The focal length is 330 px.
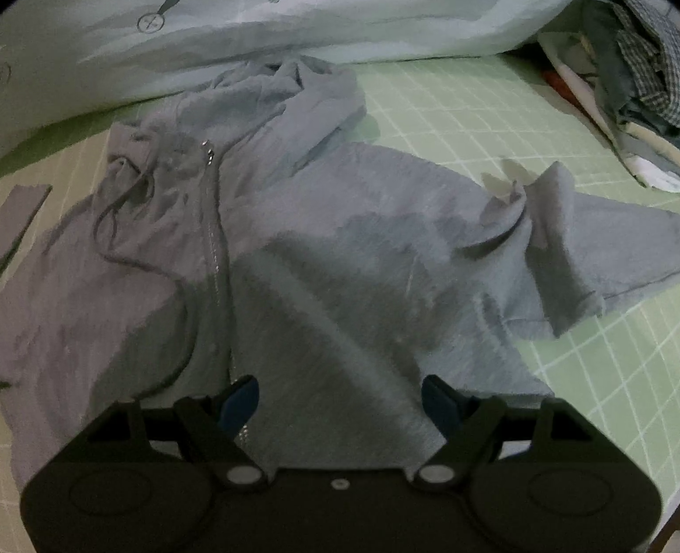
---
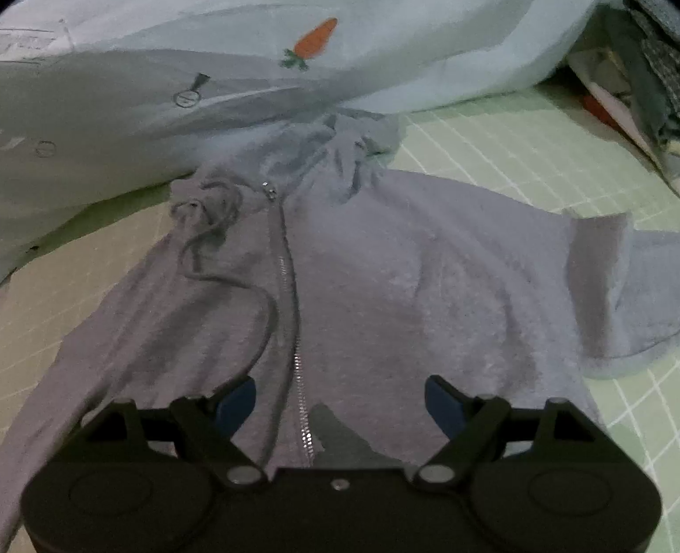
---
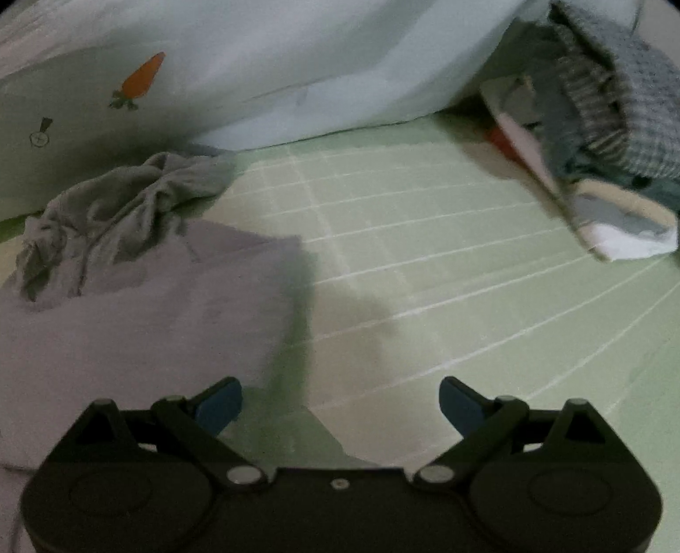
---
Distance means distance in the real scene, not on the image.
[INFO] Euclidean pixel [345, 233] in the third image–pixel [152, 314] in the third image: 171 millimetres
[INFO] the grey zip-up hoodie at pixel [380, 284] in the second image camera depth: 233 millimetres
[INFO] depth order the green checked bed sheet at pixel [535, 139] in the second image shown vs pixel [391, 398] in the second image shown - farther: the green checked bed sheet at pixel [535, 139] in the second image shown
